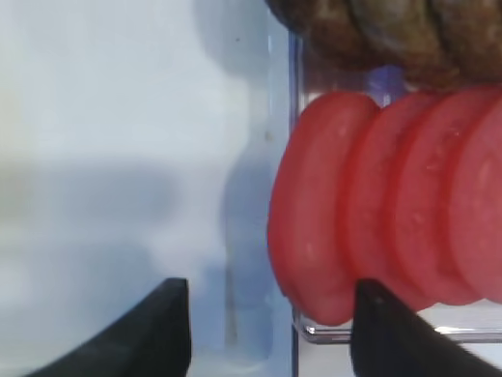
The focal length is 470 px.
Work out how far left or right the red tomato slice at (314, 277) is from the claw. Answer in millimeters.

Right: 14 mm

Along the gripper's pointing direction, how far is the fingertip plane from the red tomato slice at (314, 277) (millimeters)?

~26 mm

